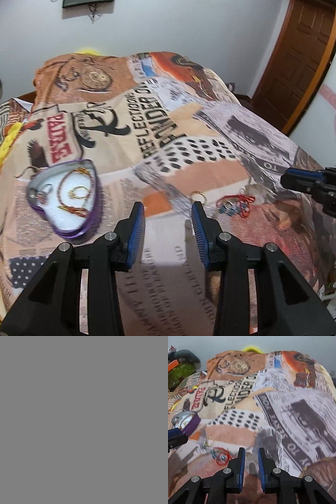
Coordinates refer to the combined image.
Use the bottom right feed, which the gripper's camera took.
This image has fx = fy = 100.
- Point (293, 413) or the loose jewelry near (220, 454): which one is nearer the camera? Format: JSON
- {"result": "loose jewelry near (220, 454)"}
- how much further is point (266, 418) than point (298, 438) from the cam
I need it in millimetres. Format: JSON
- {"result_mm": 33}
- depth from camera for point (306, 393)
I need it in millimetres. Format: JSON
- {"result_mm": 298}
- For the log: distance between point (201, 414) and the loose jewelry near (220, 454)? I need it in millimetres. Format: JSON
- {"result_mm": 200}
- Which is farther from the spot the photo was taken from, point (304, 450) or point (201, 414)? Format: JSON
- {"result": "point (201, 414)"}
